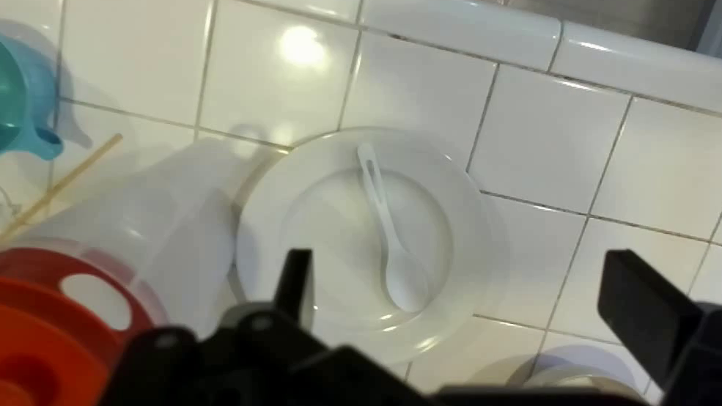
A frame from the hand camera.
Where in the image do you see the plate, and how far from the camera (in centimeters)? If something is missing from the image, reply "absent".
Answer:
(329,235), 45.4 centimetres
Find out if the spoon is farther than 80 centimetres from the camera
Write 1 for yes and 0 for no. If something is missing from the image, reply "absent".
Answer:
0
